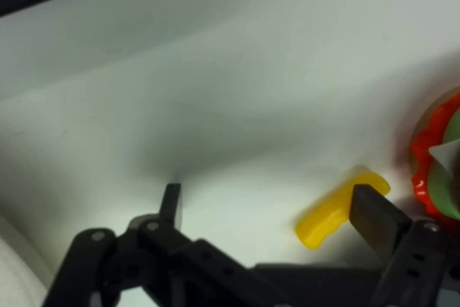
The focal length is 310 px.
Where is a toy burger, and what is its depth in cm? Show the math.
Location: (443, 141)
Endpoints: (442, 96), (442, 214)
Span in pixels = 214 − 96 = 118 px
Actual span ≈ 5.7 cm
Depth = focal length × actual span ÷ span in pixels = 310 × 5.7 ÷ 118 = 15.0 cm
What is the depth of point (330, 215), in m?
0.17
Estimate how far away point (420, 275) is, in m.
0.08
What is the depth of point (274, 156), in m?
0.16
